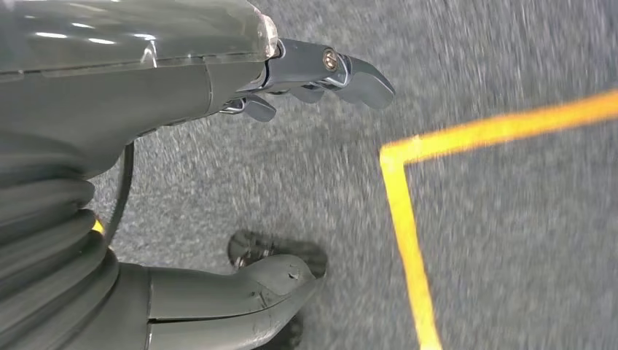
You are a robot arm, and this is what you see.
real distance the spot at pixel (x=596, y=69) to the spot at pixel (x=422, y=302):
34.2 centimetres
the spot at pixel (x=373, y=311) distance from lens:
43.7 centimetres
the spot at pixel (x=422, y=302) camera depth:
42.6 centimetres
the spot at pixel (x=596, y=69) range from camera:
34.3 centimetres
